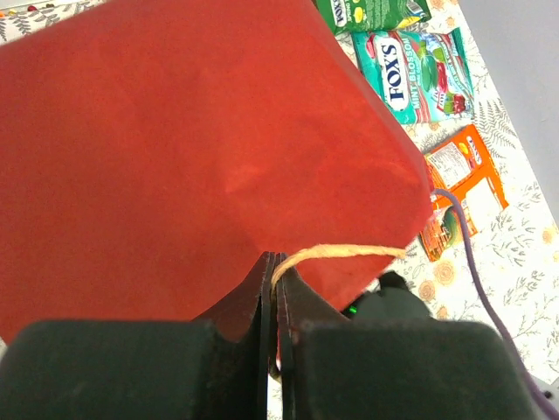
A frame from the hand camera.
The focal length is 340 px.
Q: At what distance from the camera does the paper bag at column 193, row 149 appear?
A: approx. 193 mm
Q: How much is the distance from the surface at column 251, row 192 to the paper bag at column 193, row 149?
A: approx. 41 mm
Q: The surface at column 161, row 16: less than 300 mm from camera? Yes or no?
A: yes
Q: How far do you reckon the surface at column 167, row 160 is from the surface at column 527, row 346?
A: approx. 578 mm
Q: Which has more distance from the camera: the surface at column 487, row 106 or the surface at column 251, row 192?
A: the surface at column 487, row 106
